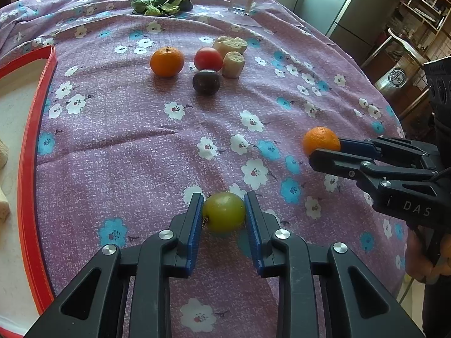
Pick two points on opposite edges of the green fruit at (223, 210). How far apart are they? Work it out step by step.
Real size ≈ 2.4 cm
Edges: (220, 192), (227, 232)
Size in the image = sqrt((227 - 220)^2 + (232 - 192)^2) = 41 px
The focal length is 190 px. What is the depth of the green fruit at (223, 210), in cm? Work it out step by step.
Depth = focal length * real size / size in the image = 190 * 2.4 / 41 = 11.1 cm
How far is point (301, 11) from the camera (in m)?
1.315
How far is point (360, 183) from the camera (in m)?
0.112
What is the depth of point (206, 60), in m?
0.193
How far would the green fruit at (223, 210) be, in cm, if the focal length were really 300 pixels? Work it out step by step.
Depth = focal length * real size / size in the image = 300 * 2.4 / 41 = 17.6 cm
